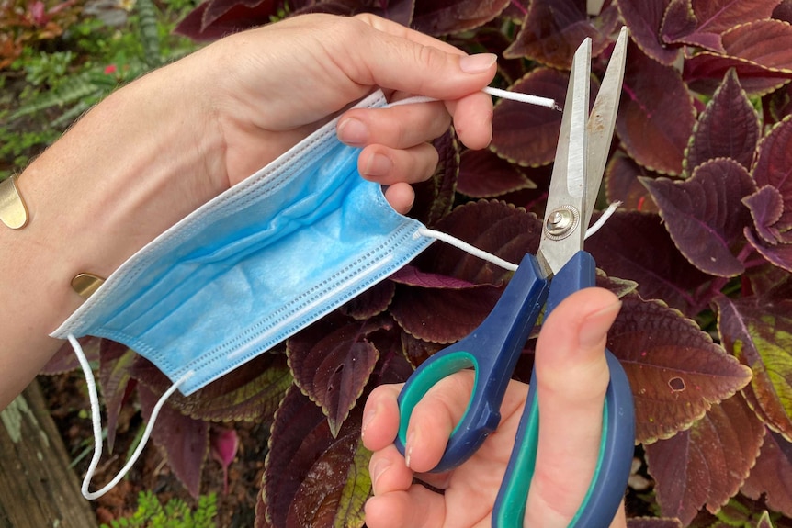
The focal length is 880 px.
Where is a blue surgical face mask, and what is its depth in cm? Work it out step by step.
Pixel: (253, 272)
Edges: (87, 375), (429, 99)
Apparent size = √((429 - 87)² + (375 - 99)²) = 439 px
Physical size ≈ 19.1 cm
Distance = focal length × physical size / apparent size = 880 × 19.1 / 439 = 38.3 cm
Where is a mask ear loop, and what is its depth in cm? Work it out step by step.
Pixel: (99, 425)
Edges: (79, 342), (112, 488)
Apparent size = √((112 - 79)² + (488 - 342)²) = 150 px
Physical size ≈ 6.1 cm
Distance = focal length × physical size / apparent size = 880 × 6.1 / 150 = 35.8 cm
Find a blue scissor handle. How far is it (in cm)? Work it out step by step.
Pixel: (485, 361)
Edges: (432, 469), (538, 267)
Apparent size = √((538 - 432)² + (469 - 267)²) = 228 px
Physical size ≈ 7.8 cm
Distance = focal length × physical size / apparent size = 880 × 7.8 / 228 = 30.1 cm
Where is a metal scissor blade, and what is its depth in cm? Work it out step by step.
Pixel: (568, 171)
Edges: (555, 272), (586, 39)
Apparent size = √((586 - 555)² + (272 - 39)²) = 235 px
Physical size ≈ 8.1 cm
Distance = focal length × physical size / apparent size = 880 × 8.1 / 235 = 30.3 cm
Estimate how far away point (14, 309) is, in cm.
36.6
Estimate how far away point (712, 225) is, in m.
0.378
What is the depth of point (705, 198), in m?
0.369
